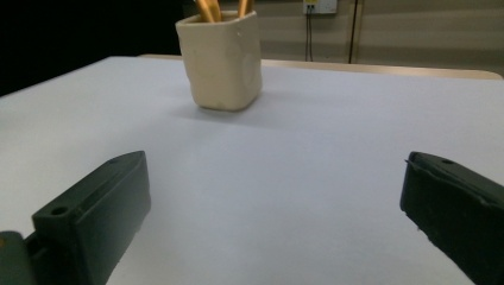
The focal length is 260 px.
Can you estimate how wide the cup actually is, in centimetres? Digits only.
9
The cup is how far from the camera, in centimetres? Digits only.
29
